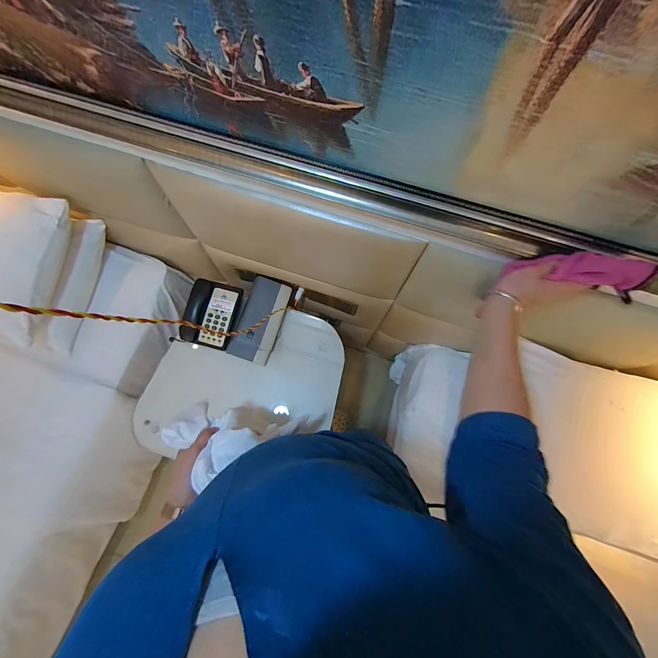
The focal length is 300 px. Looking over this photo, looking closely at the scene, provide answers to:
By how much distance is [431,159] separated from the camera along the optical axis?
449 millimetres

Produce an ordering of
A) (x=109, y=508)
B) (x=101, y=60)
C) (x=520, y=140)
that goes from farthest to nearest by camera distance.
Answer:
1. (x=109, y=508)
2. (x=101, y=60)
3. (x=520, y=140)

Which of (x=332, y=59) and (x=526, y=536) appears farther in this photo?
(x=332, y=59)

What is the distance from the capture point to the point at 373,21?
1.029 feet

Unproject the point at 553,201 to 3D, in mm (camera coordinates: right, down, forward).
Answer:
(337, -189, 445)

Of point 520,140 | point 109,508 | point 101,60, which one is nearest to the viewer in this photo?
point 520,140

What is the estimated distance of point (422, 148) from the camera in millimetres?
440

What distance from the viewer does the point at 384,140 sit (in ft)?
1.457

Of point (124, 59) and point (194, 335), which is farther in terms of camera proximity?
point (194, 335)

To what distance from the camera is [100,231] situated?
1.022 meters

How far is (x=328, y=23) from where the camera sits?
0.329 m

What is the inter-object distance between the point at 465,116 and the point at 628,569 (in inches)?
71.33

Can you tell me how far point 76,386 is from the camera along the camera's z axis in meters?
1.120

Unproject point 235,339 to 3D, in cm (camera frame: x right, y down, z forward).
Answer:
(-29.6, 3.7, 94.1)

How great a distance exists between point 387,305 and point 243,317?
0.469 meters

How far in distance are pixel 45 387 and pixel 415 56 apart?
1.442 meters

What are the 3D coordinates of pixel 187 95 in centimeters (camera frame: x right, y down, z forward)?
(-22.7, -37.3, 47.6)

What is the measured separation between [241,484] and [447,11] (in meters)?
0.516

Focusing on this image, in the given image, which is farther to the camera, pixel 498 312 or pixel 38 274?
pixel 38 274

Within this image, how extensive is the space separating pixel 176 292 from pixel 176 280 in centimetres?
4.6

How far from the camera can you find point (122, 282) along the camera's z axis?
1076 mm

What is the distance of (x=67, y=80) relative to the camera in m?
0.541

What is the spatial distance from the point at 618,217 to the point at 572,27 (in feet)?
0.887
